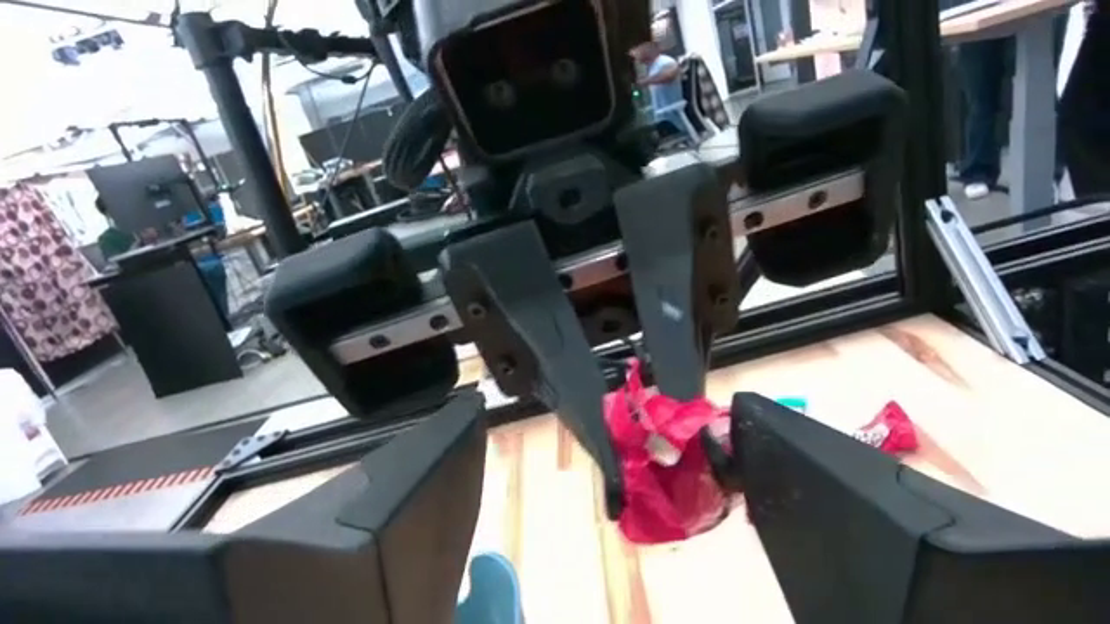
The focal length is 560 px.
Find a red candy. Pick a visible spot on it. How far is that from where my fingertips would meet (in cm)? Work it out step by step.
Where the fingertips would meet: at (612, 415), depth: about 11.0 cm
Red candy: at (668, 468), depth: about 10.7 cm
Forward = object depth - fingertip depth = 10.7 - 11.0 = -0.3 cm
Right of the fingertips: about 1.1 cm
Down from the fingertips: about 1.0 cm
Total distance = sqrt(forward^2 + right^2 + down^2) = sqrt((-0.3)^2 + 1.1^2 + 1.0^2) = 1.5 cm
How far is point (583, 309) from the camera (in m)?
0.180
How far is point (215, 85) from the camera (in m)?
0.848
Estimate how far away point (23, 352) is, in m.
4.114
